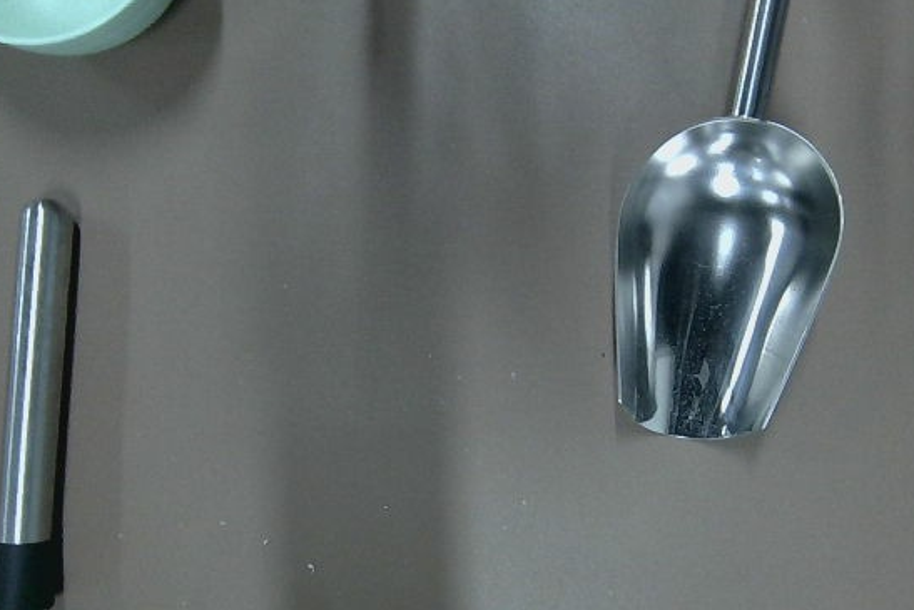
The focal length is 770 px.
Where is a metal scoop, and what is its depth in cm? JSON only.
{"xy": [731, 211], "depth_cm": 34.6}
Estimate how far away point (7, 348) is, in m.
0.405
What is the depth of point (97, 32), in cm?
35.4
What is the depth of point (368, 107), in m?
0.391
